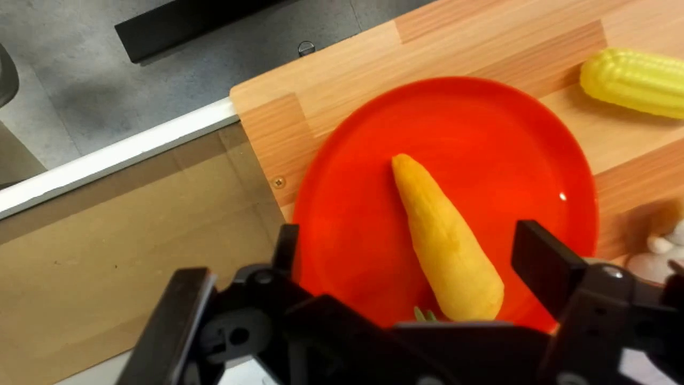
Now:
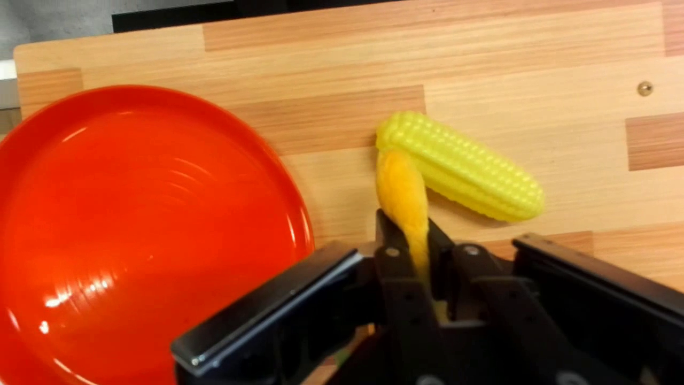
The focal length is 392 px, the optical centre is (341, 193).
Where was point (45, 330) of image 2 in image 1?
hidden
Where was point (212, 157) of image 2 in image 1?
[443, 138]
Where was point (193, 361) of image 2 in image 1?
on the gripper
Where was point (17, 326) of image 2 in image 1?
hidden
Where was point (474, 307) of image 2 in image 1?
on the gripper
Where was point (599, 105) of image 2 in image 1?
out of view
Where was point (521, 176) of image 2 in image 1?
out of view
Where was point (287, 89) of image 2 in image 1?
[482, 57]
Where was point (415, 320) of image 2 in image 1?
on the gripper
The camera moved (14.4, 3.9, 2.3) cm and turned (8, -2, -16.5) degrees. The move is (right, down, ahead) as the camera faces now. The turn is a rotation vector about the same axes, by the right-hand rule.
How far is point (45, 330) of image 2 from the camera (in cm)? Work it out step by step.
In image 1: hidden, so can't triangulate
Depth ≈ 21.0 cm
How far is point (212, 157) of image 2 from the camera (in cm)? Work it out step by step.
In image 1: (443, 138)
Lens distortion: small
Without the rotation = (443, 138) rotated by (-8, 2, 16.5) degrees = (461, 225)
Disparity in x = 461 - 212 = 249 px
Pixels from centre = 461 - 341 = 120 px
Depth = (focal length · move right - pixels from centre · move ahead) / disparity = (392 · 14.4 - 120 · 2.3) / 249 = (5644.8 - 276) / 249 = 5368.8 / 249 = 21.6 cm
